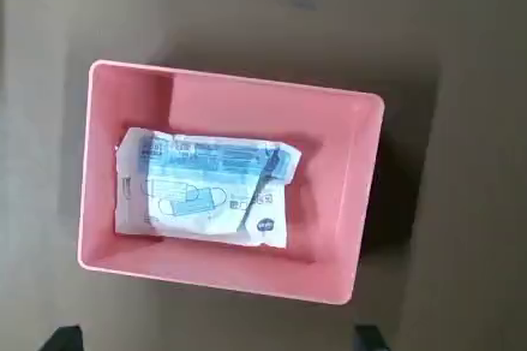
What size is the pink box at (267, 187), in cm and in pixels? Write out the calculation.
Physical size ≈ 32.4 cm
Edges: (84, 163), (367, 200)
Size in the image = sqrt((367 - 84)^2 + (200 - 163)^2) = 285 px
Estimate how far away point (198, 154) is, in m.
0.593
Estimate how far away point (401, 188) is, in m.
0.611
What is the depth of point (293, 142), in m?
0.609
